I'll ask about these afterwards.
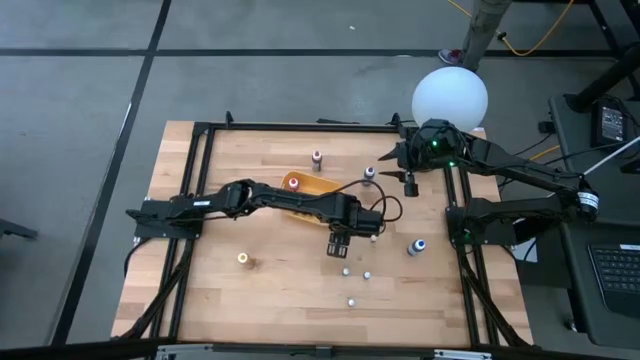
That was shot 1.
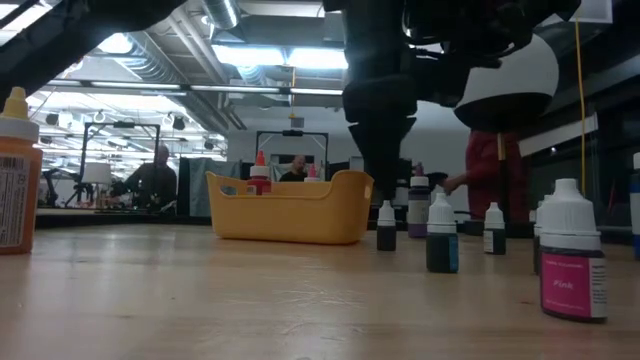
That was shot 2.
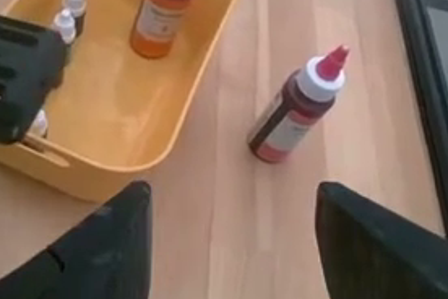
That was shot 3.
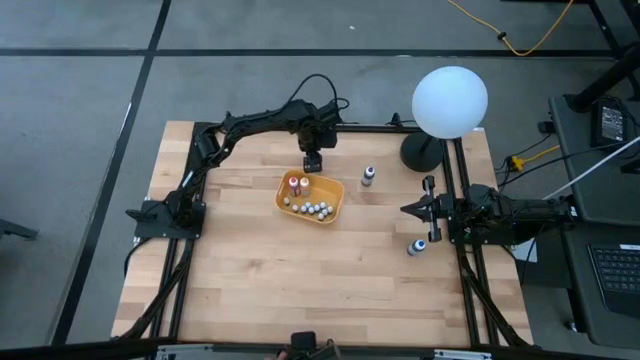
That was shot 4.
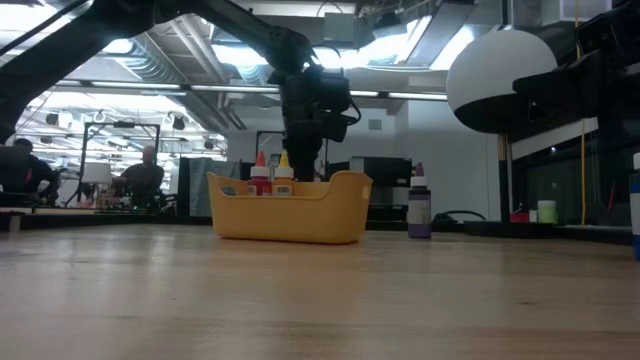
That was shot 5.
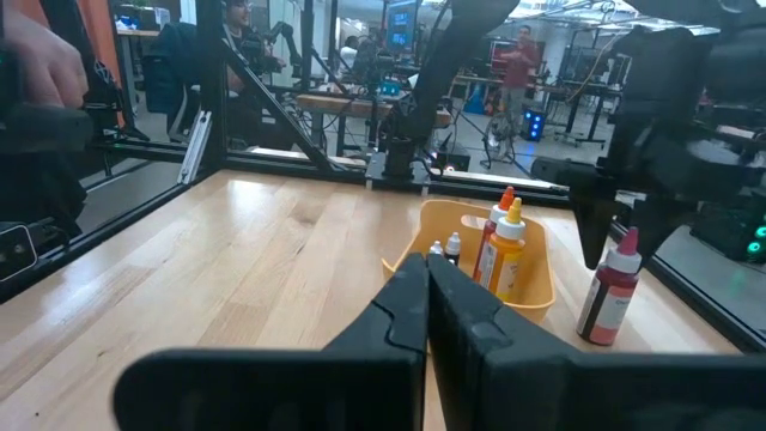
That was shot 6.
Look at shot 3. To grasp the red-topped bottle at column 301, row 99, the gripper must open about 3 cm.
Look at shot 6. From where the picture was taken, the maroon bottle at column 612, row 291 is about 36 cm away.
